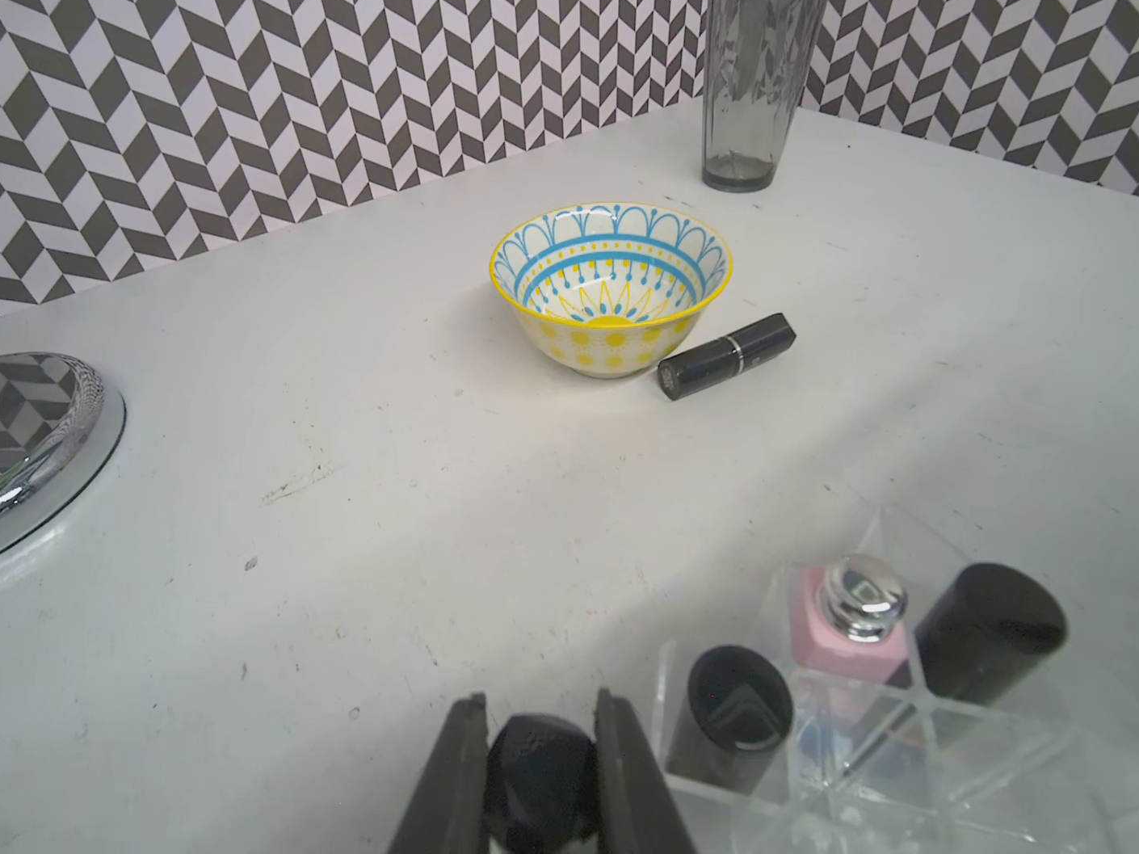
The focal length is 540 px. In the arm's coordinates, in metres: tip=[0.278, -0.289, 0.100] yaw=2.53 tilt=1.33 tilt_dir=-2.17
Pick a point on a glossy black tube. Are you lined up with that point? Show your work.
Glossy black tube: pixel (541, 776)
Going straight down, the gripper lands at: (546, 851)
Gap right in the picture ≈ 0.003 m
Gap up in the picture ≈ -0.014 m (measured parallel to the ground, though from here the point appears above the landing spot)
Picture right, in the arm's axes = (cos(yaw), sin(yaw)) = (cos(2.53), sin(2.53)) = (-0.819, 0.574)
Picture up, in the arm's axes = (-sin(yaw), cos(yaw)) = (-0.574, -0.819)
Move = gap right × picture right + gap up × picture up = 0.003 × (-0.819, 0.574) + (-0.014) × (-0.574, -0.819) = (0.006, 0.013) m
New position = tip + move = (0.278, -0.289) + (0.006, 0.013) = (0.284, -0.276) m
Length of the move = √(0.006² + 0.013²) = 0.014 m
Lined up (within 0.02 m)? 0.014 < 0.02, so yes
